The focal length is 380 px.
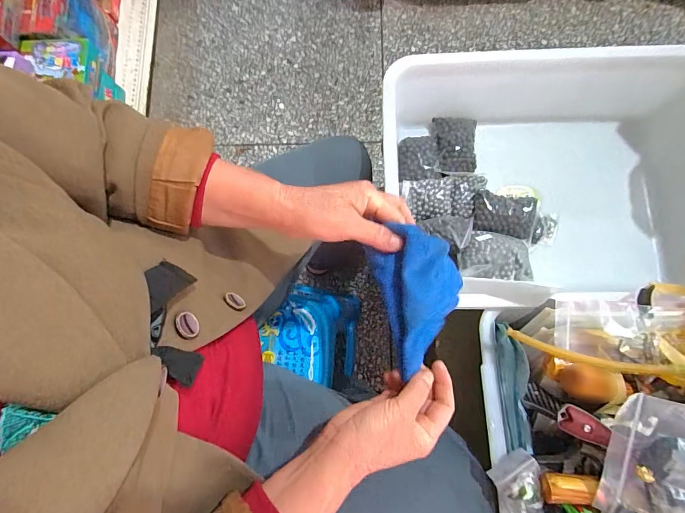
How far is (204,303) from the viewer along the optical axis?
34.8 cm

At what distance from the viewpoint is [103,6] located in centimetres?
99.8

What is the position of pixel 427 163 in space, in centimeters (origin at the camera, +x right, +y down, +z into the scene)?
(13.5, -14.7, 59.3)

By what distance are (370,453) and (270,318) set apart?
0.301 meters

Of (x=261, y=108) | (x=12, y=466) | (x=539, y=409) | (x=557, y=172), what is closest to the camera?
(x=12, y=466)

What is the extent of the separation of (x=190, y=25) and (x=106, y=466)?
137.8cm

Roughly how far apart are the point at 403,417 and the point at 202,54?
126.4 cm

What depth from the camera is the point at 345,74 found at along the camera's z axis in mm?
1175

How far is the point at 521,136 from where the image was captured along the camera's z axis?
2.070 feet

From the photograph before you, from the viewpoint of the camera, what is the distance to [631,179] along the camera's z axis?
62.0cm

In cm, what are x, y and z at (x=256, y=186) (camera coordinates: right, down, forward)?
(-7.9, -6.5, 34.5)

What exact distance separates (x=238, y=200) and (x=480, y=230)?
1.238ft

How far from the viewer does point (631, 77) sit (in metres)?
0.559

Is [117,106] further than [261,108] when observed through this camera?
No

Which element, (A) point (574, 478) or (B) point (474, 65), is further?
(B) point (474, 65)

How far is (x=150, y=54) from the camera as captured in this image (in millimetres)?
1061

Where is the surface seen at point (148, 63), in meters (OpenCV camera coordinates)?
(-0.545, -0.543, 1.056)

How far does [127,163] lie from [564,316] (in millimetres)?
460

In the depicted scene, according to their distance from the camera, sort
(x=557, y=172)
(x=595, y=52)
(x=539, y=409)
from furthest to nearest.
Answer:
1. (x=557, y=172)
2. (x=595, y=52)
3. (x=539, y=409)

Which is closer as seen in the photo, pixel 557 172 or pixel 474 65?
pixel 474 65

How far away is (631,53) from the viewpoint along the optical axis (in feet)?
1.740

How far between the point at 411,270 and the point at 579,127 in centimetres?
49.7

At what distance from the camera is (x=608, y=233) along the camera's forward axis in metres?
0.602
